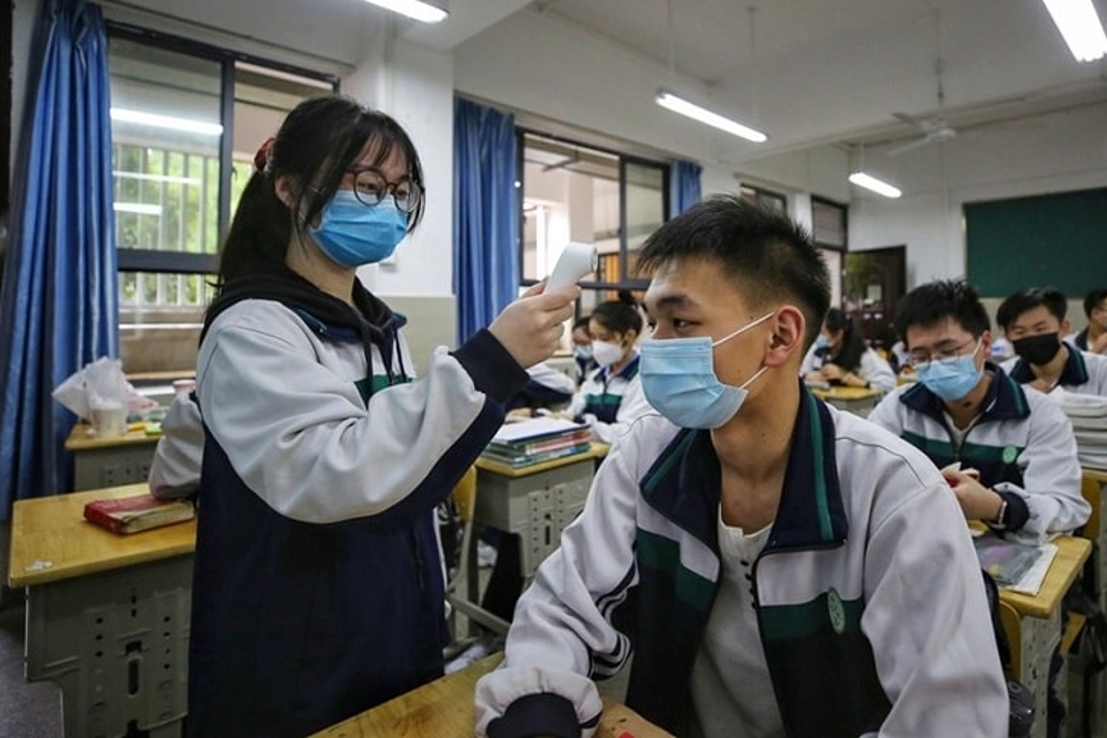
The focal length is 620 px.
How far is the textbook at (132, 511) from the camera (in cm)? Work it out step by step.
Edge pixels: (86, 521), (193, 506)
Physical size ≈ 28.8 cm
Size in pixels = √((193 - 86)² + (521 - 506)²) = 108 px
Distance = focal length × physical size / size in pixels = 620 × 28.8 / 108 = 165.3 cm
